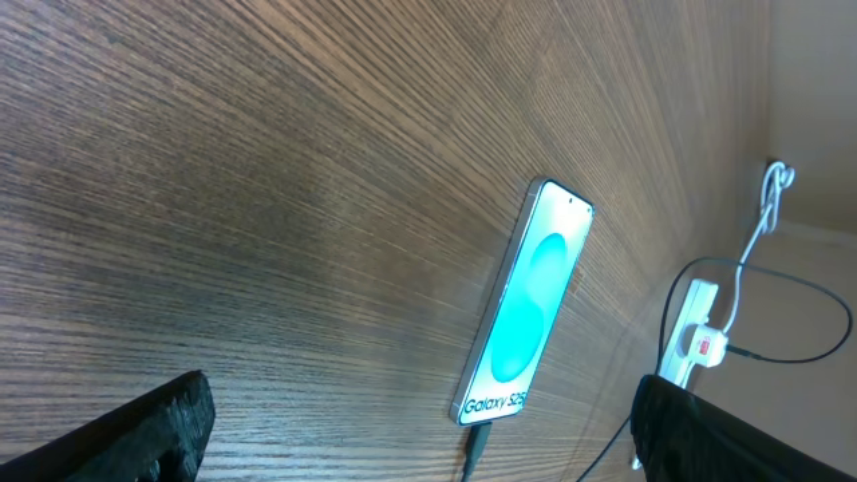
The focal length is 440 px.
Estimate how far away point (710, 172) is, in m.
0.485
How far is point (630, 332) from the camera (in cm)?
44.3
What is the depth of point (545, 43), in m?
0.209
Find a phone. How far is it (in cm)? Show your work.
Pixel: (555, 221)
Opposite edges: (482, 421), (566, 189)
Apparent span = sqrt((566 - 482)^2 + (421 - 189)^2) = 247 px
Real span ≈ 14.4 cm
Distance from the camera = focal length * real span / apparent span = 440 * 14.4 / 247 = 25.7 cm
